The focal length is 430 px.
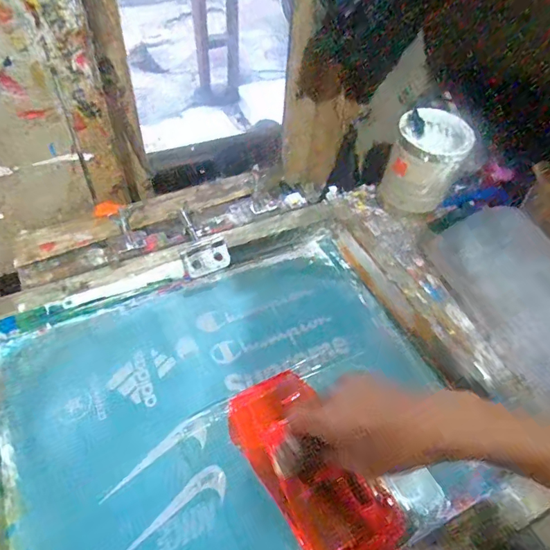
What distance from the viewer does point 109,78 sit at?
0.649m

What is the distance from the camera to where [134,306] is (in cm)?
58.1

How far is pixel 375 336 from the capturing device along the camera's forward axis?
0.568 metres

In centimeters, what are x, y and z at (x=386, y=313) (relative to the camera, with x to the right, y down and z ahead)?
(15.3, 5.3, 59.2)

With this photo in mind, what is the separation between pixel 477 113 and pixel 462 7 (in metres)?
0.189

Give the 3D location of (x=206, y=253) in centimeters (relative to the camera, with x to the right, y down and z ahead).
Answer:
(-9.1, -2.8, 57.2)

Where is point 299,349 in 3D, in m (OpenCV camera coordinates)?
(0.031, 0.094, 0.547)

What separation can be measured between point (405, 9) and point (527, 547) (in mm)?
784

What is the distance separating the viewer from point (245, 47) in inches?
92.88

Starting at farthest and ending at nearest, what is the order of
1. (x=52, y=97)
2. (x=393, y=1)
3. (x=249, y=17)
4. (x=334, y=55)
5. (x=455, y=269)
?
1. (x=249, y=17)
2. (x=334, y=55)
3. (x=393, y=1)
4. (x=455, y=269)
5. (x=52, y=97)

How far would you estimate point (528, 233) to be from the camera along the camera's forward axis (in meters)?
0.585

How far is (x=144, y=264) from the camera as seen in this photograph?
581 millimetres

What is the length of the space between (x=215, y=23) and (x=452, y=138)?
201.3 cm

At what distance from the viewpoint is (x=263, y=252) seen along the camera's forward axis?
2.056 ft

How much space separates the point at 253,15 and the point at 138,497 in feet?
7.976

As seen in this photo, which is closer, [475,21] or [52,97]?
[52,97]

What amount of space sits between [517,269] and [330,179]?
0.483 meters

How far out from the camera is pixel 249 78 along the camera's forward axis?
2.455 metres

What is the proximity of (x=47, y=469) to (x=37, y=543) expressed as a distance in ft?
0.221

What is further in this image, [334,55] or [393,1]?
[334,55]

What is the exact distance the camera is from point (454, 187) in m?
0.731

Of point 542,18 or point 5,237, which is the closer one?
point 542,18

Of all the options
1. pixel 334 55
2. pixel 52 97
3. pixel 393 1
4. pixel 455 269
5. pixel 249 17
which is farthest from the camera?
pixel 249 17
